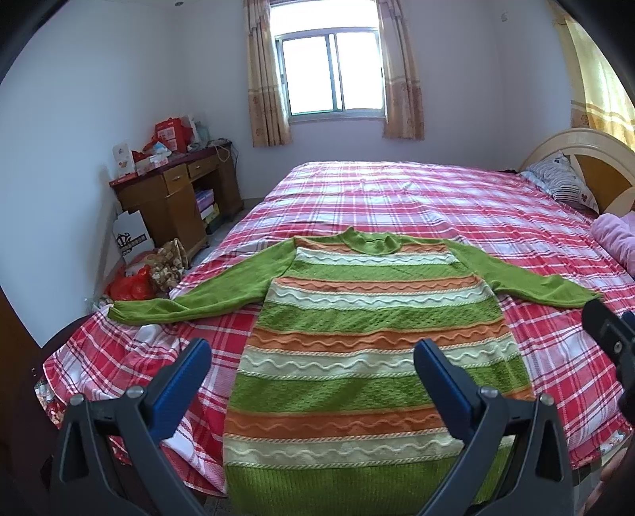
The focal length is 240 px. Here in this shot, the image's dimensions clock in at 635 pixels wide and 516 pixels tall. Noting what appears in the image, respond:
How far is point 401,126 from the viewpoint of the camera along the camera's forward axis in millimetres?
1840

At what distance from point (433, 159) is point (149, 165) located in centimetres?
246.6

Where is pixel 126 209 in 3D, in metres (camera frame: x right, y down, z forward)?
(-1.477, -0.496, 1.487)

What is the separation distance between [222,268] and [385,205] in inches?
21.64

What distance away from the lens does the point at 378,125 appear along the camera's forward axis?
77.53 inches

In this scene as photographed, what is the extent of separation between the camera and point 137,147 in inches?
61.16

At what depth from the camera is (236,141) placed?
2.21 metres

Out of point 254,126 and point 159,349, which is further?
point 254,126

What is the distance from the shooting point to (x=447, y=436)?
8.35 inches

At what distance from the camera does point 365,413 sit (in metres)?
0.26

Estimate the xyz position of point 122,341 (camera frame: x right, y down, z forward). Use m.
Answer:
(-0.357, 0.133, 0.345)

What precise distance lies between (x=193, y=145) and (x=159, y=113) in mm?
565

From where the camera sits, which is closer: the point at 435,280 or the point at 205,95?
the point at 435,280

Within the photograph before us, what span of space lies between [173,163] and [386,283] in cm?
170.0

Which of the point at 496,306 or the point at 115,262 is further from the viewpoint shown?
the point at 115,262

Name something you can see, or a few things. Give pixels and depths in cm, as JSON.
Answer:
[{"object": "bed", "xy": [397, 198], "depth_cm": 81.3}, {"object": "sweater", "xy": [368, 346], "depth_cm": 32.6}]

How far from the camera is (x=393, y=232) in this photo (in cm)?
60.2

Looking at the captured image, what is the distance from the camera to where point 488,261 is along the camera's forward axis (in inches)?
17.82
